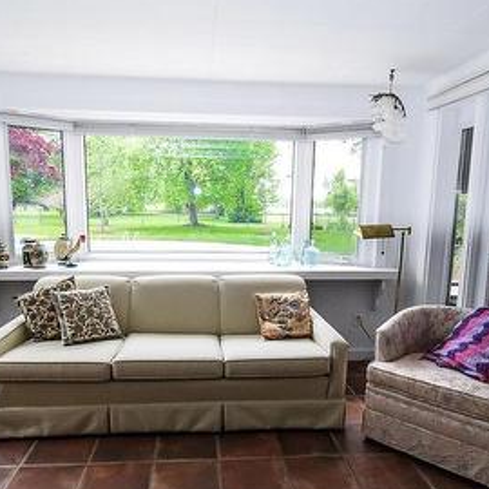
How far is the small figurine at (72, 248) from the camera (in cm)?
367.2
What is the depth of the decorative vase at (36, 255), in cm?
350.6
